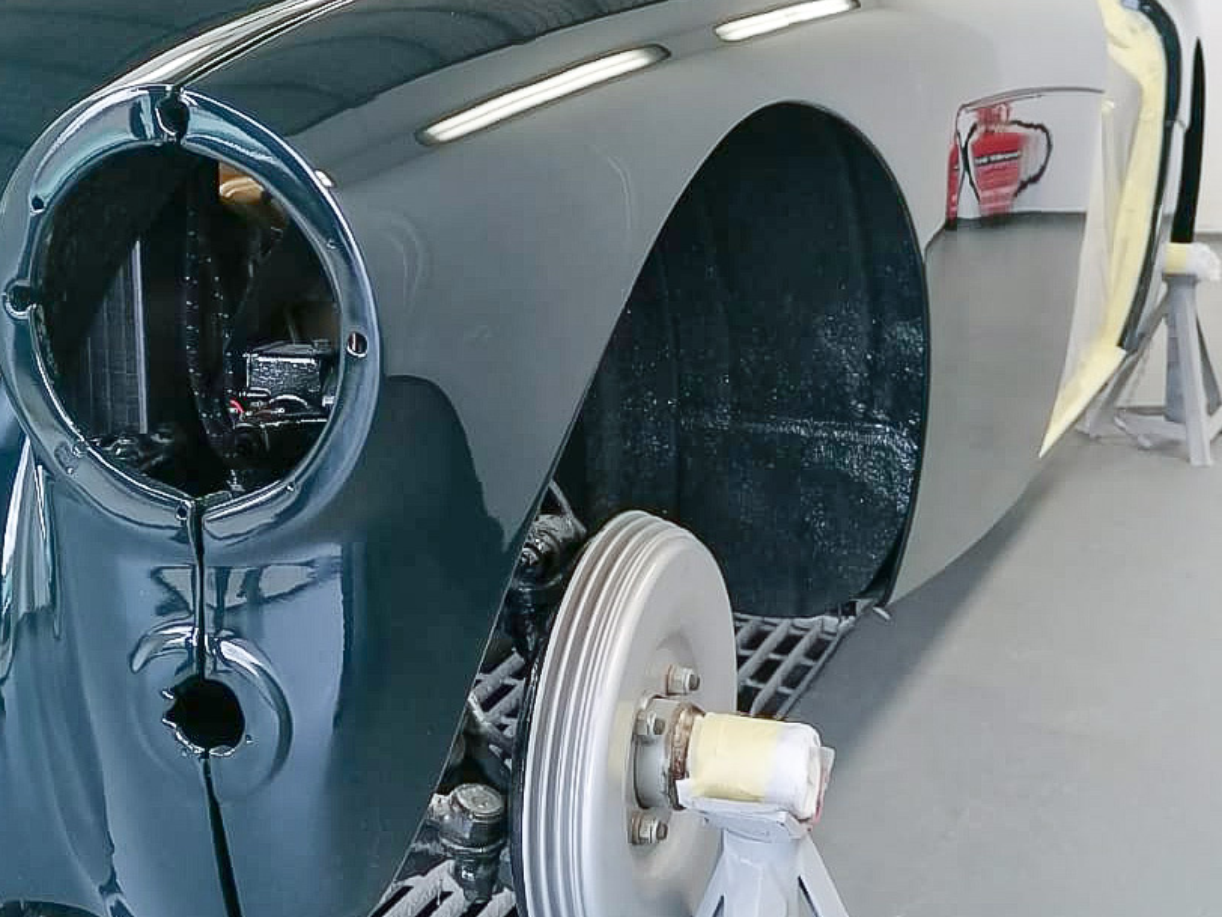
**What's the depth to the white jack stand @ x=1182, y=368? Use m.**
Around 3.858 m.

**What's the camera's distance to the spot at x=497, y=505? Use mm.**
About 1545 mm.

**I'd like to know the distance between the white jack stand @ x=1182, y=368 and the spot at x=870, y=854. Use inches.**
Just about 69.7 in.

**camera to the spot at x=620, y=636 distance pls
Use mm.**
1741 mm, roughly.

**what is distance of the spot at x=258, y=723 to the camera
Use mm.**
Roughly 1486 mm from the viewpoint.

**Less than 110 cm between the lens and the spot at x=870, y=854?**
No.

